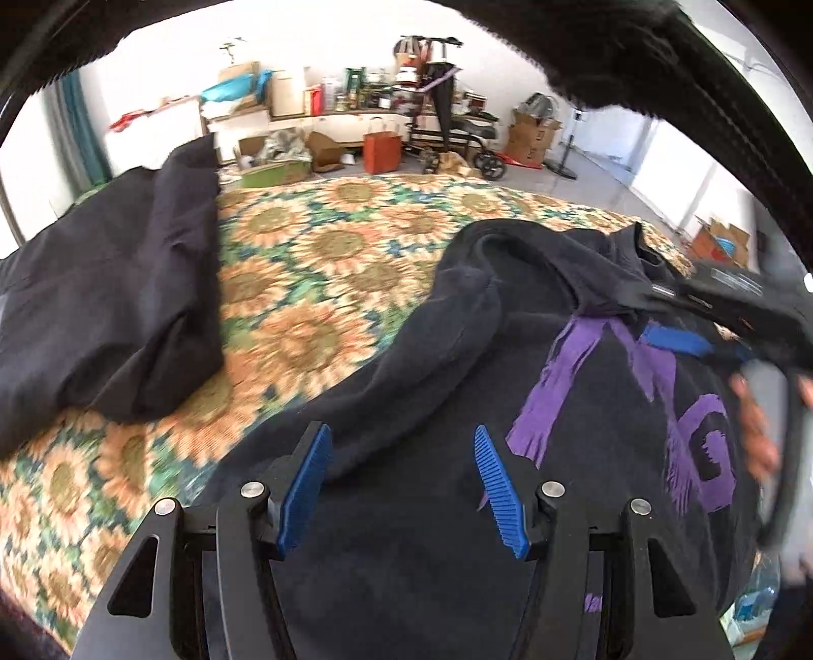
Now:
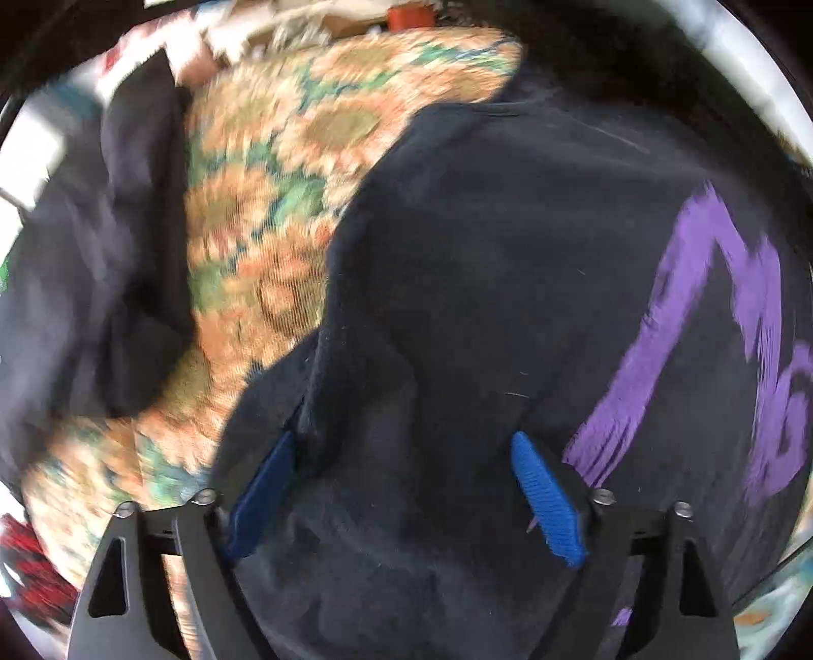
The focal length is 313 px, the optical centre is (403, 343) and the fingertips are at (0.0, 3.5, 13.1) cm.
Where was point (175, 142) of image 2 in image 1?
[215, 223]
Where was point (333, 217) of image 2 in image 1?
[331, 303]
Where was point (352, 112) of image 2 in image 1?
[347, 234]
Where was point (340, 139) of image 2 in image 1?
[338, 251]
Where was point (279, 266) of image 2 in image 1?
[294, 328]
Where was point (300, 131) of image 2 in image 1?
[310, 241]
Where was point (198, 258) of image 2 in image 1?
[228, 313]
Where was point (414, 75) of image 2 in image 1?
[390, 211]
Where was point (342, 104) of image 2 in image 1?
[340, 226]
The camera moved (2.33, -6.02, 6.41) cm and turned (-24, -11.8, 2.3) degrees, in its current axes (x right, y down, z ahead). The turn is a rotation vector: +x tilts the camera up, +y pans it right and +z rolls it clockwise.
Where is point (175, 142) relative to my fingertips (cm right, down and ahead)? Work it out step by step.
Same point in image 1: (215, 223)
Lens distortion: too large to triangulate
Depth ≈ 14.0 cm
Right of the camera ≈ -16.1 cm
Down from the camera ≈ -14.2 cm
From the fingertips = (right, down, depth) - fingertips = (-16.1, -14.2, 14.0) - (0.0, 3.5, 13.1) = (-16.1, -17.7, 0.9) cm
Between the fingers? no
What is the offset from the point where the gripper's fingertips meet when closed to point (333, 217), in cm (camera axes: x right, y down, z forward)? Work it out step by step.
Same point in image 1: (331, 303)
Lens distortion: too large to triangulate
Depth ≈ 13.7 cm
Right of the camera ≈ -3.3 cm
Down from the camera ≈ -6.0 cm
From the fingertips = (right, down, depth) - fingertips = (-3.3, -6.0, 13.7) - (0.0, 3.5, 13.1) = (-3.3, -9.5, 0.6) cm
Between the fingers? no
